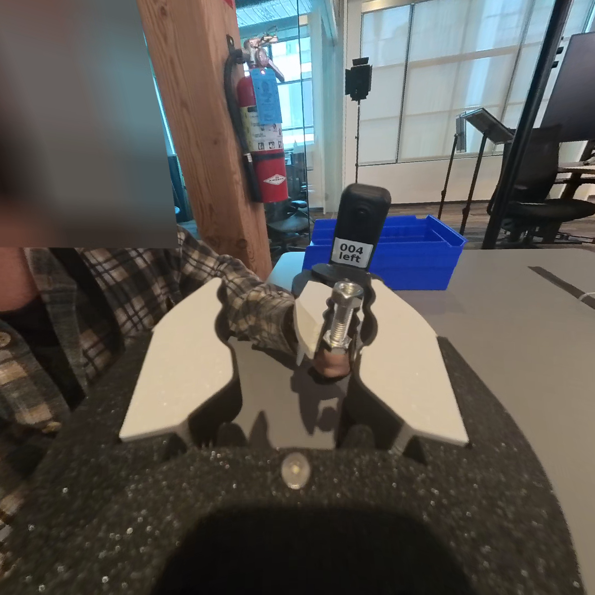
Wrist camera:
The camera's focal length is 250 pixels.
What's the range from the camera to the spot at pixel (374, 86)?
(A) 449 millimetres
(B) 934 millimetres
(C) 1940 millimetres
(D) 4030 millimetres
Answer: (D)
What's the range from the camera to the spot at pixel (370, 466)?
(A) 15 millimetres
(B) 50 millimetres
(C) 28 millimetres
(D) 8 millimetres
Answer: (B)
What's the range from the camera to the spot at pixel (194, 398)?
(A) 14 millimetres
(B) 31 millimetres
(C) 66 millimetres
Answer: (C)
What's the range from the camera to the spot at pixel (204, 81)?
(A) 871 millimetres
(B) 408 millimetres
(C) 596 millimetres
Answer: (C)
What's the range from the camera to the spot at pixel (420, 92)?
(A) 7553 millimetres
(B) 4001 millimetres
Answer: (B)
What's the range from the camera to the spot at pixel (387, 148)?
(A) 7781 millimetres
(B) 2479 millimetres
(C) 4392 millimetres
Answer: (C)
